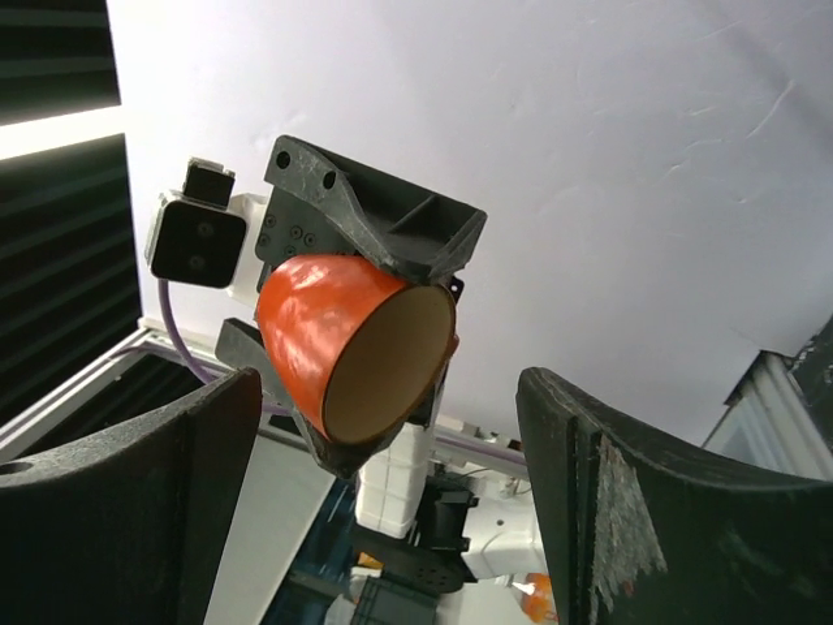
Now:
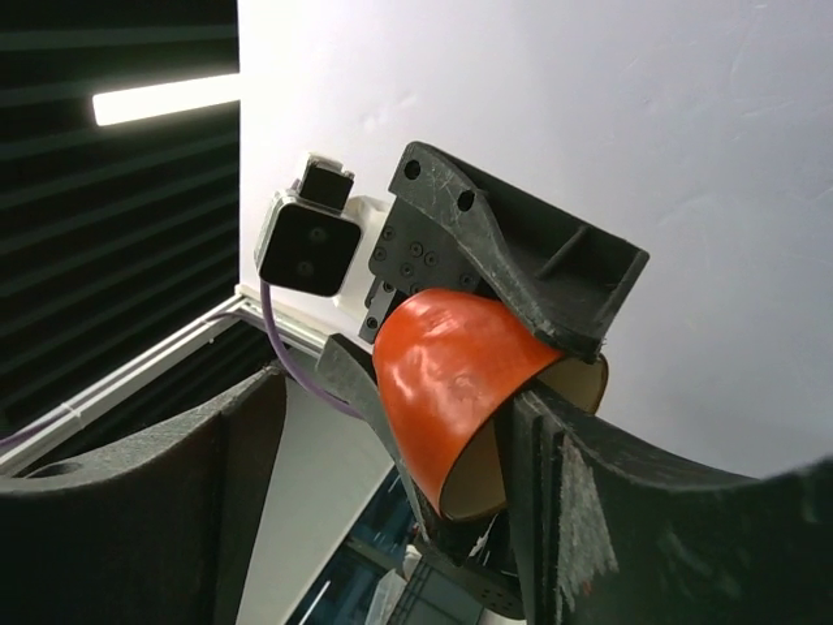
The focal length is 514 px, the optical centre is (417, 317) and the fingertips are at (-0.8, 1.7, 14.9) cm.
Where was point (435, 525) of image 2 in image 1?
[324, 449]
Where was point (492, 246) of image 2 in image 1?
[350, 211]
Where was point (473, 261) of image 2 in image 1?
[337, 227]
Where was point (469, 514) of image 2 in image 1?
[358, 439]
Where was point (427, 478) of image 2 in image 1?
[309, 405]
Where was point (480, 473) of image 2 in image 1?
[364, 400]
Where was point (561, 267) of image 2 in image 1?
[414, 226]
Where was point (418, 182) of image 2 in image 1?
[289, 170]
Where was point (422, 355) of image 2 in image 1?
[295, 303]
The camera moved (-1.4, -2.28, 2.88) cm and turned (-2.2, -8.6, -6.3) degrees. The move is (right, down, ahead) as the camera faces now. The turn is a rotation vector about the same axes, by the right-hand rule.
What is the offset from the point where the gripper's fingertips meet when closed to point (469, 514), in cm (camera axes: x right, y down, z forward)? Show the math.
Match in image 1: (358, 439)
Lens distortion: small
Without the rotation = (358, 439) rotated by (2.2, 8.6, 6.3) degrees = (424, 415)
Disparity in y = 415 − 514 = -99 px
Pixels from centre = 415 − 317 = 98 px
Depth = (focal length × move down − pixels from centre × move ahead) / disparity = (514 × (-2.28) − 98 × 2.88) / (-99) = (-1171.92 − 282.24) / (-99) = -1454.16 / (-99) = 14.7 cm
Right of the camera = (x − centre x) × depth / focal length = (469 − 417) × 14.7 / 514 = 1.5 cm
Down from the camera = (y − centre y) × depth / focal length = (514 − 317) × 14.7 / 514 = 5.6 cm
From the fingertips = (right, down, depth) − fingertips = (1.5, 5.6, 14.7) − (-0.8, 1.7, 14.9) = (2.3, 3.9, -0.2) cm
Between the fingers? no
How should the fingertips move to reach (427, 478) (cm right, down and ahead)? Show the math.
Match in image 1: (309, 405)
Lens distortion: small
Without the rotation = (309, 405) rotated by (2.2, 8.6, 6.3) degrees = (380, 375)
Disparity in y = 375 − 478 = -103 px
Pixels from centre = 375 − 317 = 58 px
Depth = (focal length × move down − pixels from centre × move ahead) / disparity = (514 × (-2.28) − 58 × 2.88) / (-103) = (-1171.92 − 167.04) / (-103) = -1338.96 / (-103) = 13.0 cm
Right of the camera = (x − centre x) × depth / focal length = (427 − 417) × 13.0 / 514 = 0.3 cm
Down from the camera = (y − centre y) × depth / focal length = (478 − 317) × 13.0 / 514 = 4.1 cm
From the fingertips = (right, down, depth) − fingertips = (0.3, 4.1, 13.0) − (-0.8, 1.7, 14.9) = (1.1, 2.4, -1.9) cm
Between the fingers? maybe
